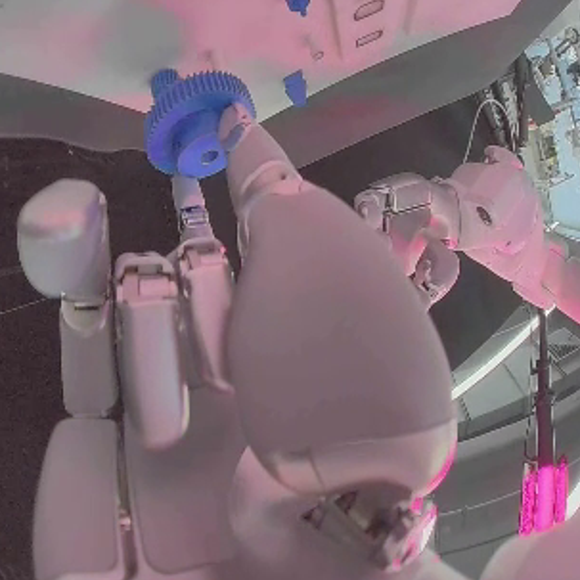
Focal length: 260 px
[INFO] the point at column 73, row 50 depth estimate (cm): 8.1
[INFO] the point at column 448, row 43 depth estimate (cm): 21.9
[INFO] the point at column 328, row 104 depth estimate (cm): 31.6
